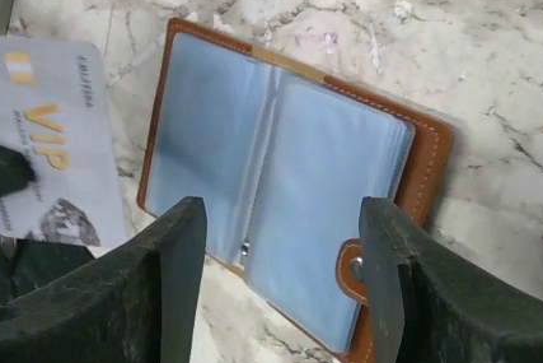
Suppose the wallet stays put and the pale credit card at (26, 83) is blown toward it. Would the pale credit card at (26, 83) drift to the right in the photo? -> yes
If the arm swaps the places of the wallet and the pale credit card at (26, 83), which way does the pale credit card at (26, 83) travel in the image, right or left? -> right
